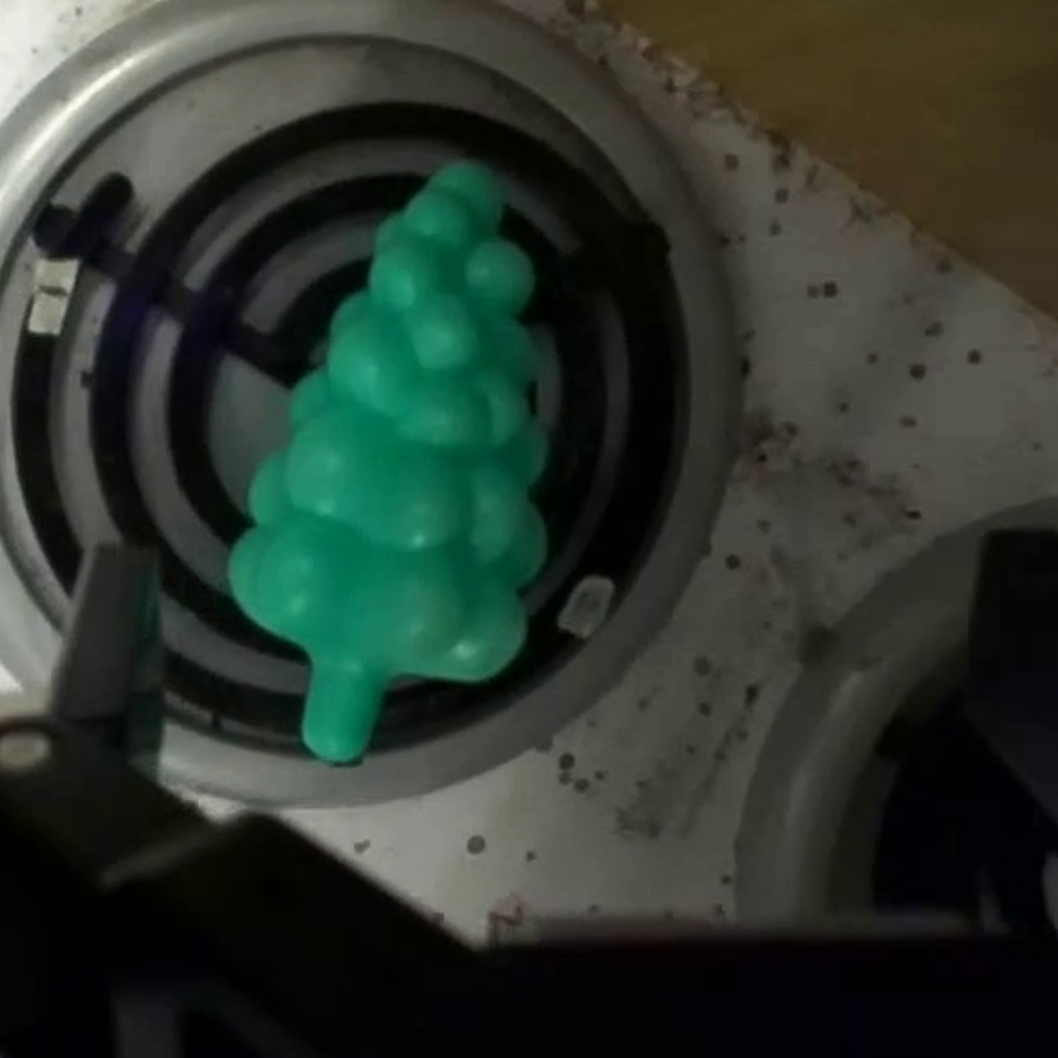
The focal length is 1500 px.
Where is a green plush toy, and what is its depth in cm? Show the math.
Position in the image: (389, 551)
Endpoints: (334, 762), (491, 173)
Apparent size = sqrt((491 - 334)^2 + (762 - 173)^2) = 610 px
Real size: about 9.0 cm
Distance = focal length * real size / apparent size = 1500 * 9.0 / 610 = 22.1 cm
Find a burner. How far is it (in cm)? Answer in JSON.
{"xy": [191, 179], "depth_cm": 23.6}
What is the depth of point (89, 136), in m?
0.231
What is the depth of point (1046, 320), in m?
0.269
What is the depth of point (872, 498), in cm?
27.1
